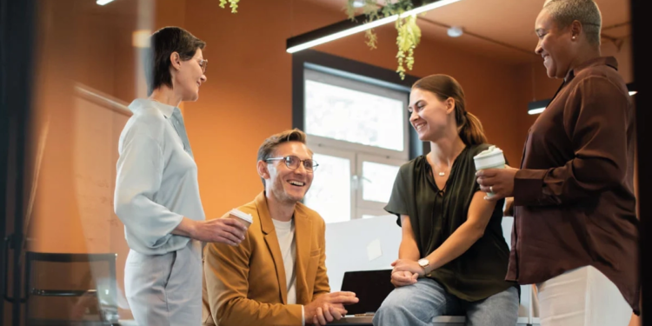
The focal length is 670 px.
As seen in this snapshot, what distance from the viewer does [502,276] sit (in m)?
2.21

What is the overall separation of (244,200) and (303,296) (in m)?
3.13

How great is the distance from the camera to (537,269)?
164 cm

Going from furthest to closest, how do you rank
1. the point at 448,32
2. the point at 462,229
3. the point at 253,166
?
the point at 448,32, the point at 253,166, the point at 462,229

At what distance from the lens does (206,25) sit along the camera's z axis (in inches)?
219

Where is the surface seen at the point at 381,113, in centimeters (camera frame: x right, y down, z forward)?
(59, -53, 725)

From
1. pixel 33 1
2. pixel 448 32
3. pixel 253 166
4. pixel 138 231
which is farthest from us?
pixel 448 32

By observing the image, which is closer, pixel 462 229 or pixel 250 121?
pixel 462 229

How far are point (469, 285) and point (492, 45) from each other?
5958 millimetres

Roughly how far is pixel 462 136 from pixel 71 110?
200cm

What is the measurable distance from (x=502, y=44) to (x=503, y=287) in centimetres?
597

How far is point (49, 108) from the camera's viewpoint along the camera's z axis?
670mm

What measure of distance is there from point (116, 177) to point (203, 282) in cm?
180

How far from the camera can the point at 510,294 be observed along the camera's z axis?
2.18 m

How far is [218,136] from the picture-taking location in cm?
555

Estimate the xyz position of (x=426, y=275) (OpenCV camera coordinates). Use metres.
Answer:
(0.34, 0.38, 2.26)

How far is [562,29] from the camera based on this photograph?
1751mm

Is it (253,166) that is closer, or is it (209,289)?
(209,289)

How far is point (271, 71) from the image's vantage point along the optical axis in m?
6.00

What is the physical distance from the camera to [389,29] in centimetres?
703

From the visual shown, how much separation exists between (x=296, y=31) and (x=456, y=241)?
14.3ft

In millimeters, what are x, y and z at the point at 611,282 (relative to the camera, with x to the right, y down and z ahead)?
(651, 274, 1539)

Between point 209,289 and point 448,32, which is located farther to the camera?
point 448,32
